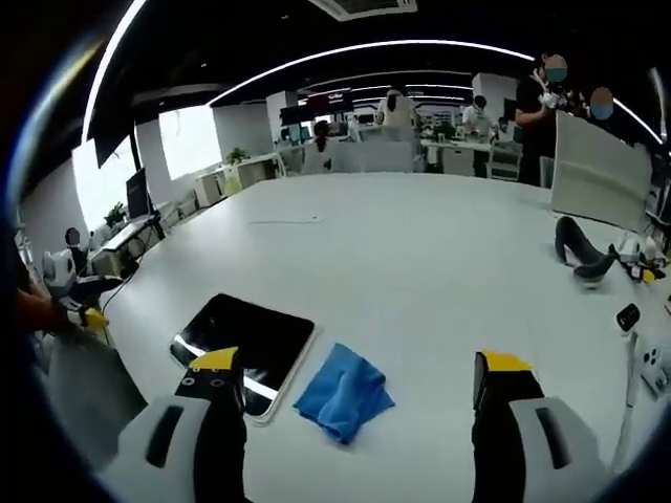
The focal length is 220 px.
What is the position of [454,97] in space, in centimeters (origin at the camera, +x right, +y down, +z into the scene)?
(275.4, -399.1, 403.1)

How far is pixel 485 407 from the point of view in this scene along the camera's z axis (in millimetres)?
61

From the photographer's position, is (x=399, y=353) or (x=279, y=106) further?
(x=279, y=106)

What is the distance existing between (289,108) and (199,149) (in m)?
2.582

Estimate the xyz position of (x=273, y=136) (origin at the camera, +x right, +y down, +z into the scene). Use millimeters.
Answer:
(-1872, -3051, 4874)

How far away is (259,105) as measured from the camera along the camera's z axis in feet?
15.647

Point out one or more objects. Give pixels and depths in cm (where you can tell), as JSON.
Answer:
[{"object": "mirror", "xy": [243, 346]}, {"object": "blue cleaning cloth", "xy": [343, 390], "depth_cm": 18.6}]

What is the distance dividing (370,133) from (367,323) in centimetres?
188.1

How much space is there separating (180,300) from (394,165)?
1097 mm

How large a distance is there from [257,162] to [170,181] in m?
2.026

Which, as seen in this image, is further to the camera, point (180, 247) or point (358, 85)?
point (358, 85)

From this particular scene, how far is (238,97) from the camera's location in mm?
4014

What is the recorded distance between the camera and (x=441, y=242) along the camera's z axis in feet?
1.465

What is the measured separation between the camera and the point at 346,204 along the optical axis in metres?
0.693

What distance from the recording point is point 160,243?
703 mm

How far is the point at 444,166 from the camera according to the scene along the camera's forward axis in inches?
93.92

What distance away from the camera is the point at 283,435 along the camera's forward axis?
16.7 cm

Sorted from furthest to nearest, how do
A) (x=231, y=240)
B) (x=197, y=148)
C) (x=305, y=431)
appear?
(x=197, y=148) → (x=231, y=240) → (x=305, y=431)
